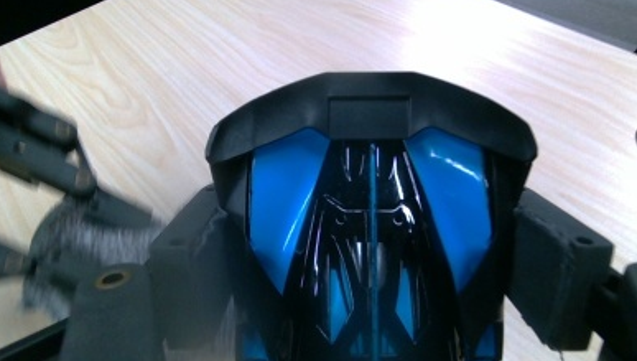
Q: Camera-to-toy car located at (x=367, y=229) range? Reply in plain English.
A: Its depth is about 7.9 centimetres.
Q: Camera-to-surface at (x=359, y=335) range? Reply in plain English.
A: Its depth is about 7.9 centimetres.
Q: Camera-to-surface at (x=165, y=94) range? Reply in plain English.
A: Its depth is about 32.9 centimetres.
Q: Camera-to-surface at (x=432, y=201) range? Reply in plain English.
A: Its depth is about 7.7 centimetres.
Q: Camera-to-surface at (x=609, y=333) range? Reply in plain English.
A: Its depth is about 6.1 centimetres.
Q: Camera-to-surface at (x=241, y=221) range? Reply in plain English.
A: Its depth is about 7.9 centimetres.
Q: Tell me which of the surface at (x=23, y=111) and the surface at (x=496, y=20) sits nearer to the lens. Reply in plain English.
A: The surface at (x=23, y=111), it seems.
